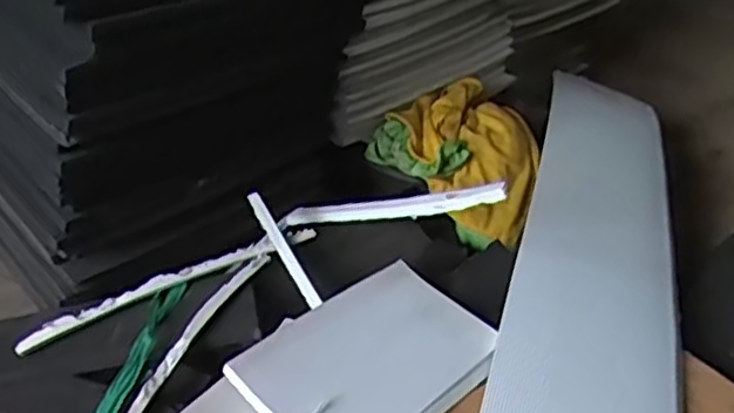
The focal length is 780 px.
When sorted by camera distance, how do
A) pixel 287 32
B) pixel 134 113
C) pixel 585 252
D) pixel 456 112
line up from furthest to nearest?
pixel 456 112
pixel 585 252
pixel 287 32
pixel 134 113

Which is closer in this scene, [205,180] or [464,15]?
[205,180]

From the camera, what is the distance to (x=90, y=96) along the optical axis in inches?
22.59

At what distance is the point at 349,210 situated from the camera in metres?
0.77

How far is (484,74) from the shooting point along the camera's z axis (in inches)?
41.23

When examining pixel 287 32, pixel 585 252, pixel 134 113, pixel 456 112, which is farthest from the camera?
pixel 456 112

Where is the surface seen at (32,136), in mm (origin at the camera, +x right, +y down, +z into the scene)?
(-277, -58, 643)

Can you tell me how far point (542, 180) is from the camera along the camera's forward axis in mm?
852

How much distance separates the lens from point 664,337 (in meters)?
0.71

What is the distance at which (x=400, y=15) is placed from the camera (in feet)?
2.82

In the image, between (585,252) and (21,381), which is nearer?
(21,381)

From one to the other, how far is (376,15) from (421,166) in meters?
0.17

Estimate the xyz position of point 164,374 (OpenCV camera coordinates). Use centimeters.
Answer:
(-16.7, 13.9, 64.3)

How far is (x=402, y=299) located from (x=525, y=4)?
23.33 inches

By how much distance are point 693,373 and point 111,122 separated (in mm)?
549

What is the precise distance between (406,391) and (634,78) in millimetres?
990

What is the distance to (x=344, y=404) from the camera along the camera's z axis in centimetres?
64.8

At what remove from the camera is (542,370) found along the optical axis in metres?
0.68

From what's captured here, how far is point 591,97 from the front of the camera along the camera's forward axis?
3.449ft

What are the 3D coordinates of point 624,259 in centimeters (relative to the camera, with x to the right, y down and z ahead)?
(26.2, 5.4, 79.1)

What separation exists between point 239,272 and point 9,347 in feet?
0.67

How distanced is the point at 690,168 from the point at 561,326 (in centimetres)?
53.7

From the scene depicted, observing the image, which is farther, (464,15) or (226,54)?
(464,15)
